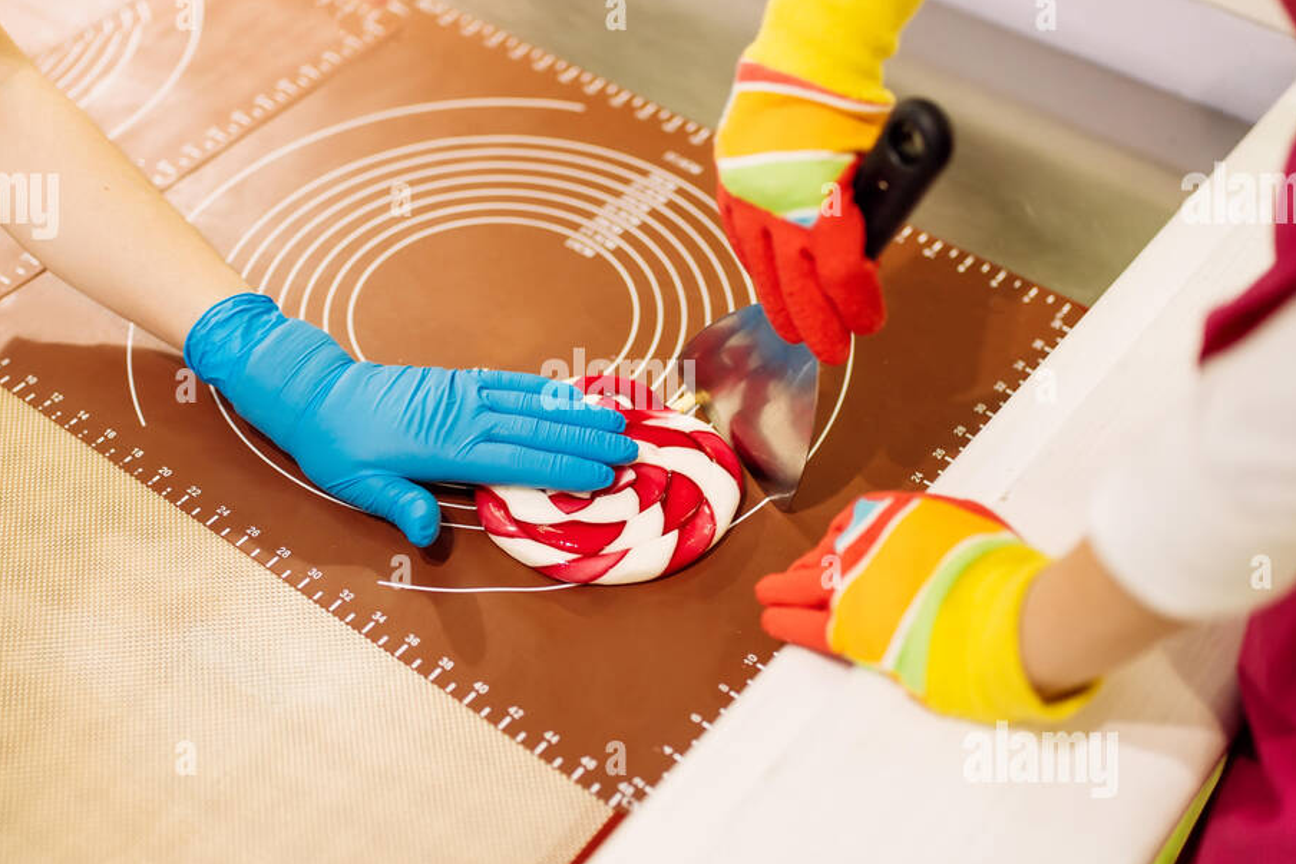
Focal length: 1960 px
> What's the range from the camera to the rainbow striped glove at x=812, y=141? Roughly is fine.
Approx. 78 centimetres.
> What's the range from the camera to the metal spatula? Roughly is fine.
Approx. 88 centimetres.
> What's the range from the camera to the striped candy disc? Roughly is fine.
Approx. 88 centimetres.
> What's the range from the camera to the brown silicone baking mat at x=506, y=278? Roughly is fine.
Approx. 100 centimetres.
> What's the range from the camera to the blue latex glove at x=396, y=414? Roughly is fine.
Approx. 88 centimetres.
> What's the range from the camera to the point at x=866, y=804? Roughly is fine.
Approx. 69 centimetres.
> How far does the metal spatula at x=783, y=370 sit from the blue latex glove at x=396, y=414? Roughly is fine.
Approx. 18 centimetres.
> In terms of depth, which comes first from the camera: the point at x=888, y=423 or the point at x=19, y=834?
The point at x=19, y=834.
